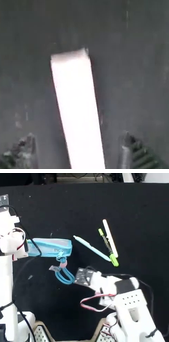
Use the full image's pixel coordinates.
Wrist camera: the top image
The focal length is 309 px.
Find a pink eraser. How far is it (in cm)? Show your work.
Location: (79, 117)
Edge pixels: (62, 121), (98, 115)
Size in the image = √((98 − 62)² + (121 − 115)²) = 36 px
Physical size ≈ 1.8 cm
Depth = focal length × physical size / size in the image = 309 × 1.8 / 36 = 15.5 cm
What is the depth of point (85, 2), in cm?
13.4
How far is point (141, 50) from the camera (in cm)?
14.5
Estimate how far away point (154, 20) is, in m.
0.140
